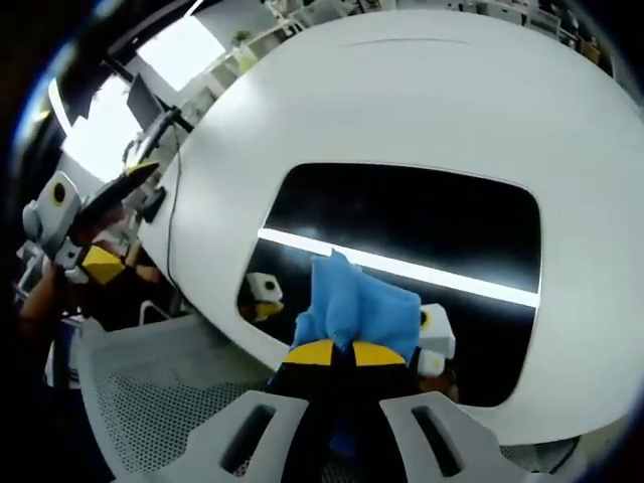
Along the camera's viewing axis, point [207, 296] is 20.1 cm out.
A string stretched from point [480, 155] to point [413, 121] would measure 7.6 cm.
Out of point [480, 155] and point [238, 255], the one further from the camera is point [238, 255].
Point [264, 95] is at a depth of 34.5 cm.
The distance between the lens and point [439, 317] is 10.9 cm.
